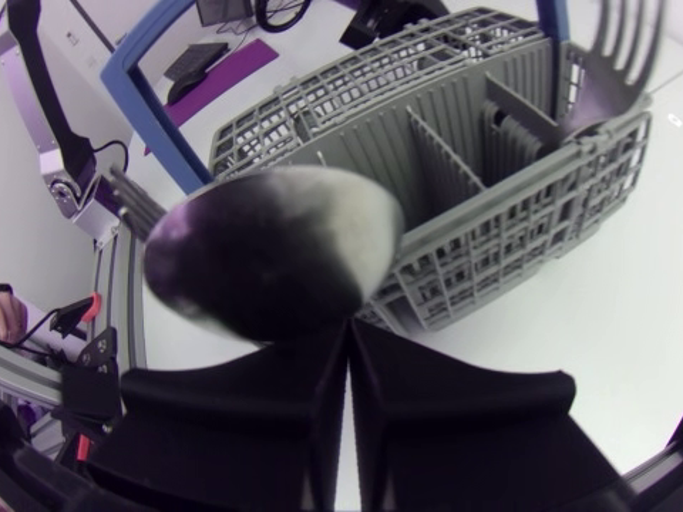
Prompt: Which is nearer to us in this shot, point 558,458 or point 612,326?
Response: point 558,458

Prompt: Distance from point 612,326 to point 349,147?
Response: around 19.9 cm

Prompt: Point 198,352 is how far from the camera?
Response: around 26.7 cm

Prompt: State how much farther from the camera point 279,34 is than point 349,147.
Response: around 47.5 cm

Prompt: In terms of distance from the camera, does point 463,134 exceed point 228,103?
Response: no

